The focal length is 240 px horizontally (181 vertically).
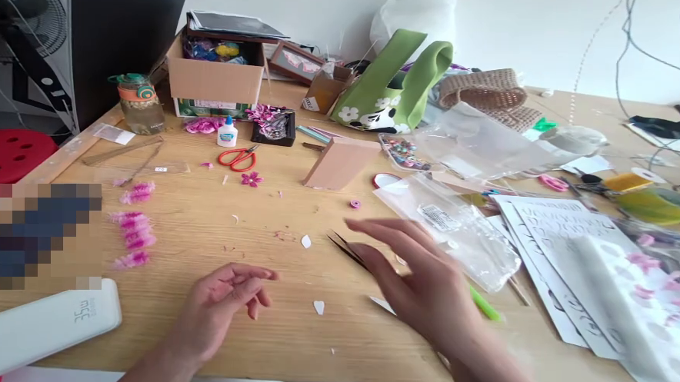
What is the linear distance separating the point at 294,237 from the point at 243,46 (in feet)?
1.992

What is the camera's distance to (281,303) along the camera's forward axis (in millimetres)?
336

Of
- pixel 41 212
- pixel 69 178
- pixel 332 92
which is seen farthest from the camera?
pixel 332 92

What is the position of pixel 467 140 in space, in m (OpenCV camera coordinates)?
(0.308, -0.179, 0.753)

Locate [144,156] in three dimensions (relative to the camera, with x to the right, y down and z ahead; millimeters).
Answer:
(-373, -84, 374)

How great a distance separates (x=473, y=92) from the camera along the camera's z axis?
865 millimetres

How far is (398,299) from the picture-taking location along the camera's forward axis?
0.233m

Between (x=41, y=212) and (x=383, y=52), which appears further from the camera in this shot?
(x=383, y=52)

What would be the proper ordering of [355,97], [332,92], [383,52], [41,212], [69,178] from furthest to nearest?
1. [332,92]
2. [355,97]
3. [383,52]
4. [69,178]
5. [41,212]

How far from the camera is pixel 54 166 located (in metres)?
0.279

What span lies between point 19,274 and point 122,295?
16.4 cm

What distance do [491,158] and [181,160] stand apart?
0.747m

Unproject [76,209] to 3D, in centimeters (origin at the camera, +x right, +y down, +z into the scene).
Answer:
(-40.5, 4.8, 27.7)

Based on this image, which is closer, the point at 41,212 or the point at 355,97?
the point at 41,212

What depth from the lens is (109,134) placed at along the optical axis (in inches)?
13.98

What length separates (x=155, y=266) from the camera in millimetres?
289

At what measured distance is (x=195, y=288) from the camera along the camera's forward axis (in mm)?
246

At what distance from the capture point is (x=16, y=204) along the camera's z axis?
204 millimetres

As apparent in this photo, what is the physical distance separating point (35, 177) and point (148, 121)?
0.236 metres

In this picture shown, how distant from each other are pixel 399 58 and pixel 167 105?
528mm

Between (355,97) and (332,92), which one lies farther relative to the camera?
(332,92)

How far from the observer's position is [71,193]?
0.865 ft

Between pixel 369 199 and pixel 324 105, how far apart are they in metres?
0.375
